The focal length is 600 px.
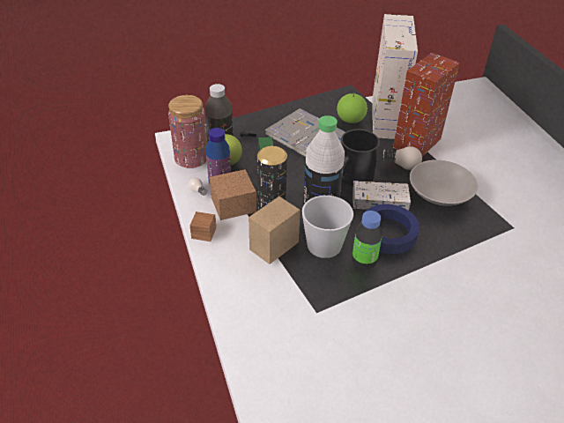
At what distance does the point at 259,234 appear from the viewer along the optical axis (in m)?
1.018

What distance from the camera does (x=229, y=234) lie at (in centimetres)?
109.9

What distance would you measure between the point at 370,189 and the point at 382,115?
210 millimetres

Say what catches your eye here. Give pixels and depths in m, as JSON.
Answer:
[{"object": "box", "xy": [380, 195], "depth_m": 1.146}, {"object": "bulb", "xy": [197, 186], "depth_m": 1.163}, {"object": "bottle", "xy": [323, 162], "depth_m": 1.016}]

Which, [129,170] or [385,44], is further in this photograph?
[129,170]

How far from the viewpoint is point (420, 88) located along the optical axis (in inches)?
46.02

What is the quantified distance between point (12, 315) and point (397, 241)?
5.155 ft

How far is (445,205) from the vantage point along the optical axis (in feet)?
3.760

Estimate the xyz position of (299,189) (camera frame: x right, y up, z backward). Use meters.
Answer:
(0.034, 0.043, -1.193)

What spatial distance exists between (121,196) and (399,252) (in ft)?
5.706

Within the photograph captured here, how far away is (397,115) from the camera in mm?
1278

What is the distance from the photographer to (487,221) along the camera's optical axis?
1.136 meters

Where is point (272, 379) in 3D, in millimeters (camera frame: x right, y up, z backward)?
(-14, -248, -883)

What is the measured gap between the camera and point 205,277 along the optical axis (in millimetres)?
1024

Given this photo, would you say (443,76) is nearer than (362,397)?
No

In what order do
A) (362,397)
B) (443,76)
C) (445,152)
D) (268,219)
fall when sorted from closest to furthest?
(362,397)
(268,219)
(443,76)
(445,152)

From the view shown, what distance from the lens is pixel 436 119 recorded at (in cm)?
124.0

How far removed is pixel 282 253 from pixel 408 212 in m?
0.252
